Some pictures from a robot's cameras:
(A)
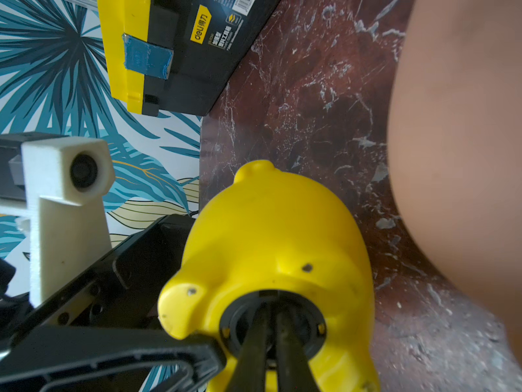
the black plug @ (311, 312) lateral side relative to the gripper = right
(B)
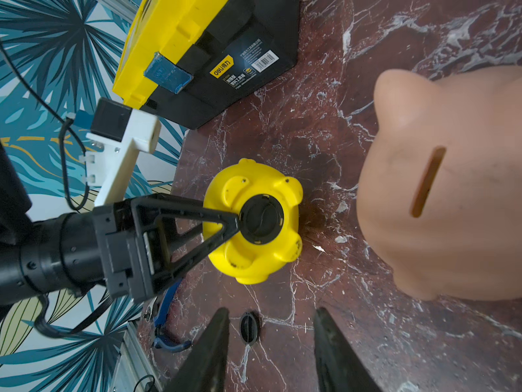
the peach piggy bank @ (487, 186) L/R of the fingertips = right
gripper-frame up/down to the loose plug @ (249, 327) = down 18.6cm
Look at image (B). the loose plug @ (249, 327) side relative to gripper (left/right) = left
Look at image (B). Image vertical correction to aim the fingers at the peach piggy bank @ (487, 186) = up
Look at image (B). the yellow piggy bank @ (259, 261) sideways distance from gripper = left 1.0cm
